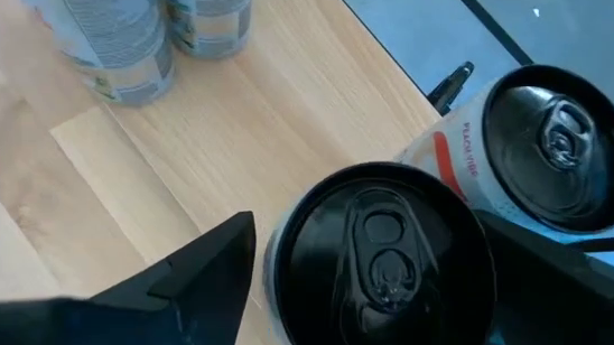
Q1. With pixel columns counted from the left edge, is the centre column minus the can at [95, 5]'s column negative or positive?
A1. positive

Q2. If the image were flipped top to bottom before planning, on which side, left or right, would the canned beverage at [561, 166] appear?
A2. right

Q3. With left and right reversed by mistake, which of the black lid at [384, 279] or the canned beverage at [561, 166] would be picked as 'the one on the left'?
A3. the canned beverage

Q4. From the camera's viewpoint, would 'go left of the can at [95, 5]' be a good hint for finding the black lid at [384, 279]?
A4. no

Q5. Does the can at [95, 5] fall short of being as far from the camera as the black lid at [384, 279]?
A5. no

